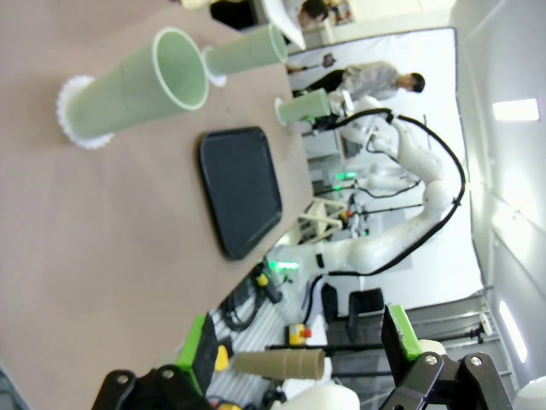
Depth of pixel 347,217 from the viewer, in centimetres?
Approximately 278.3 centimetres
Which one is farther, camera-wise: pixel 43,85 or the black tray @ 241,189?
The black tray @ 241,189
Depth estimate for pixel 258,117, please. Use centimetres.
Approximately 84.6 centimetres
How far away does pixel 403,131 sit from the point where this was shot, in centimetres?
Approximately 102.3 centimetres
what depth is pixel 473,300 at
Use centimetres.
Approximately 397.0 centimetres
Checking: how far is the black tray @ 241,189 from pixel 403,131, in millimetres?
Approximately 674 millimetres
